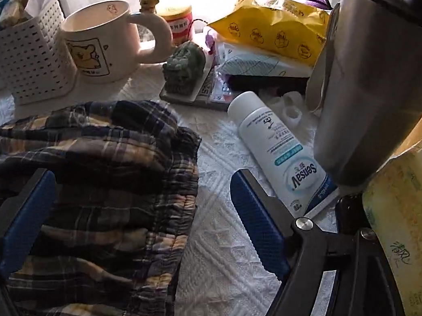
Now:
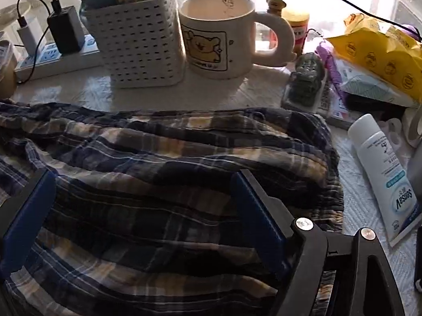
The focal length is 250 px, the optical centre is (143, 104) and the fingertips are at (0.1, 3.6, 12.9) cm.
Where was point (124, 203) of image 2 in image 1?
out of view
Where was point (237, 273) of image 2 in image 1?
[72, 255]
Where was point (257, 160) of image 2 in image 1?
[67, 150]
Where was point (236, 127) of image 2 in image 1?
[63, 123]
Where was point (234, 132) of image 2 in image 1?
[62, 127]
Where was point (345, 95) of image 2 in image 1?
[227, 78]
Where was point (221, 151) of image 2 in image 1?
[50, 145]
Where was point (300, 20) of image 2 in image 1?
[179, 12]
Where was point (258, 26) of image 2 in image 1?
[139, 27]
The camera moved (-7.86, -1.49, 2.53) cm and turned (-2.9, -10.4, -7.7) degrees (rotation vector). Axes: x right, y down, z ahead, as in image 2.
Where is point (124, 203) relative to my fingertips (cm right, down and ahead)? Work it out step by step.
Same point in image 1: out of view, so can't triangulate
Depth: about 13.4 cm
Right of the camera: about -1.1 cm
Down from the camera: about 5.6 cm
Offset = (right, down, depth) - fingertips = (-1.1, 5.6, 13.4) - (0.1, 3.6, 12.9) = (-1.2, 2.0, 0.5) cm
Between the fingers? no
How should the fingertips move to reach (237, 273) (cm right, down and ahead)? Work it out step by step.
Same point in image 1: (72, 255)
Lens distortion: too large to triangulate
Depth: about 10.4 cm
Right of the camera: about 5.0 cm
Down from the camera: about 9.1 cm
Offset = (right, down, depth) - fingertips = (5.0, 9.1, 10.4) - (0.1, 3.6, 12.9) = (4.9, 5.5, -2.5) cm
Between the fingers? no
